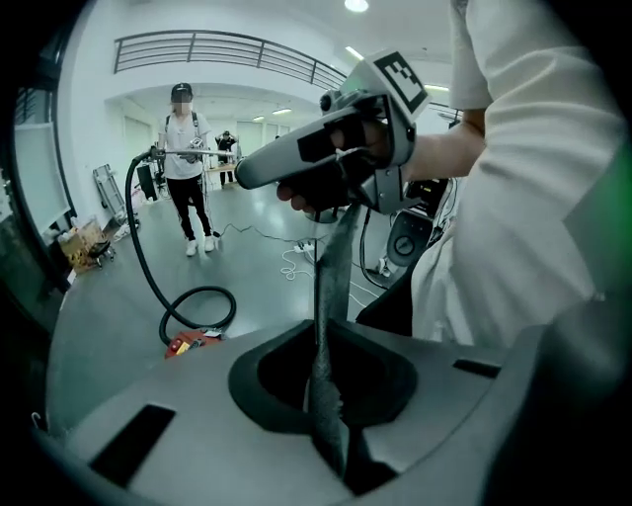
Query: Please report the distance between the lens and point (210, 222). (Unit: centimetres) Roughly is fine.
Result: ~144 centimetres
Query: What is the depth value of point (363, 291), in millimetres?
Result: ~1353 millimetres
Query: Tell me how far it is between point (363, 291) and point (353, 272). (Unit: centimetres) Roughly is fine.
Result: ~25 centimetres
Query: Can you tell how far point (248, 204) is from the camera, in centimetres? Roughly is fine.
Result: ~260 centimetres
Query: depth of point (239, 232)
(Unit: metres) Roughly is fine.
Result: ~1.82 metres
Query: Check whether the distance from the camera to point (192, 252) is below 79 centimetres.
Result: no
